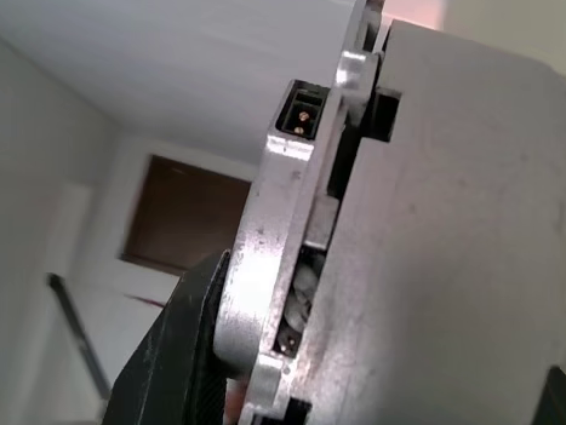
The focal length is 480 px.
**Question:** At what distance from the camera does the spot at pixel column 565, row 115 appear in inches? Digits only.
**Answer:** 3

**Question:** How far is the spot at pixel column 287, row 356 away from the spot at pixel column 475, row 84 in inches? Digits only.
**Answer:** 2

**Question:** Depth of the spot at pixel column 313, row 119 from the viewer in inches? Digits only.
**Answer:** 3

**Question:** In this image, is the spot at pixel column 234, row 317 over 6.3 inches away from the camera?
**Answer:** Nope

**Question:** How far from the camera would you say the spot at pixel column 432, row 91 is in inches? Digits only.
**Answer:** 3

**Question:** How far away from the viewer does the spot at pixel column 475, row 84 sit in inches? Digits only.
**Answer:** 3

